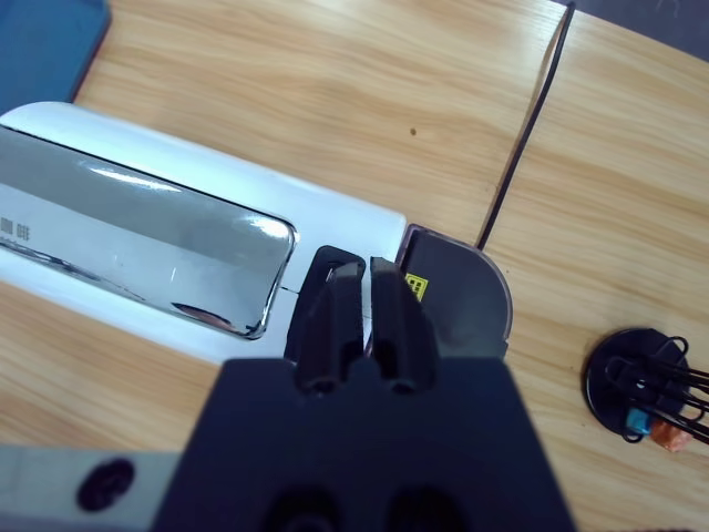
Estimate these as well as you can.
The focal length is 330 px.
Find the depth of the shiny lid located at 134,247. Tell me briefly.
About 132 mm.

